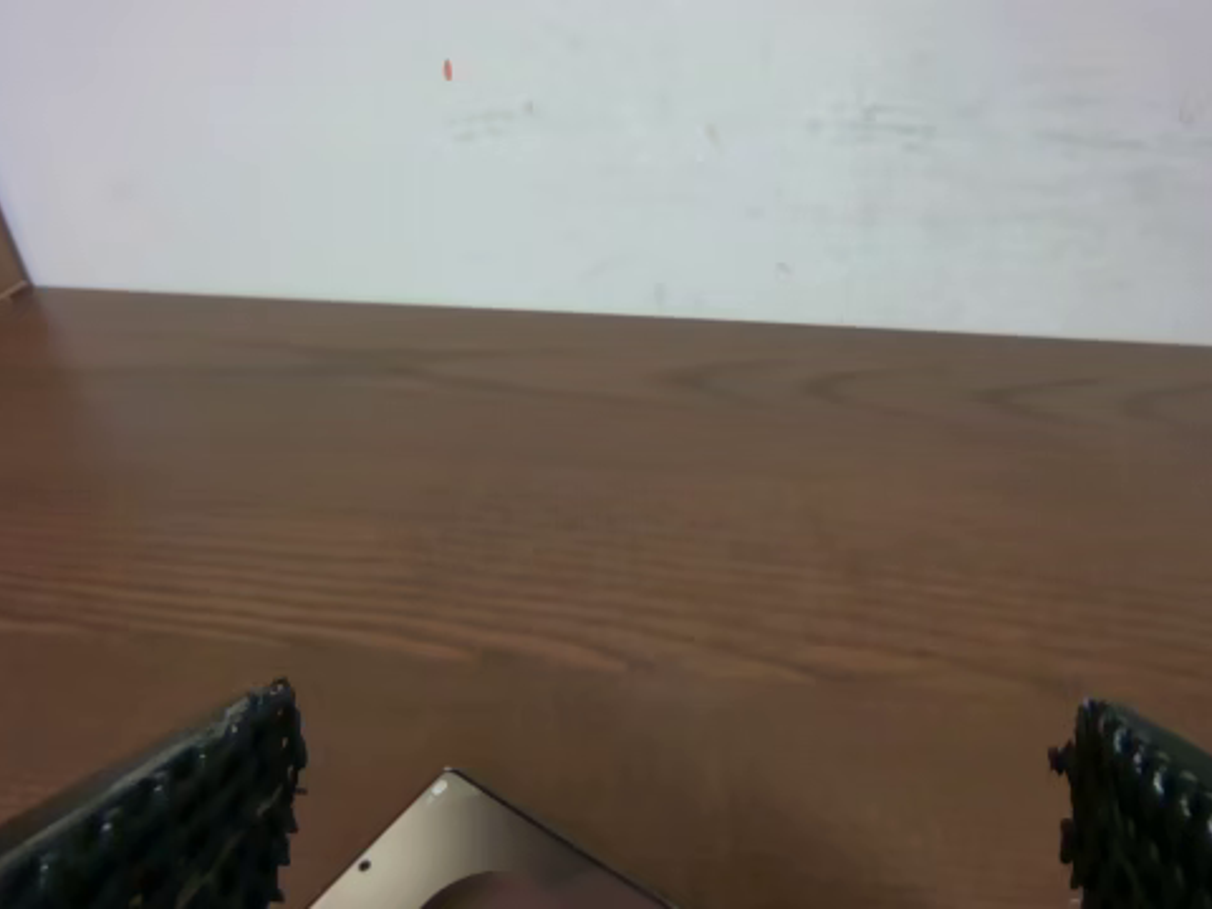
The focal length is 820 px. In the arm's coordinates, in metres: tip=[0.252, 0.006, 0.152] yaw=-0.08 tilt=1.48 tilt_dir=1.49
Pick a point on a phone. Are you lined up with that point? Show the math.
Phone: at (468, 854)
Spot straight below the gripper: below the image
Offset right in the image ≈ -0.064 m
Offset up in the image ≈ 0.081 m
Image right, in the arm's axes = (cos(yaw), sin(yaw)) = (cos(-0.08), sin(-0.08)) = (0.997, -0.080)
Image up, in the arm's axes = (-sin(yaw), cos(yaw)) = (0.080, 0.997)
Move = offset right * image right + offset up * image up = -0.064 * (0.997, -0.080) + 0.081 * (0.080, 0.997) = (-0.057, 0.086) m
New position = tip + move = (0.252, 0.006) + (-0.057, 0.086) = (0.195, 0.092) m
Length of the move = sqrt((-0.057)^2 + 0.086^2) = 0.103 m
Lined up (within 0.02 m)? 0.103 >= 0.02, so no
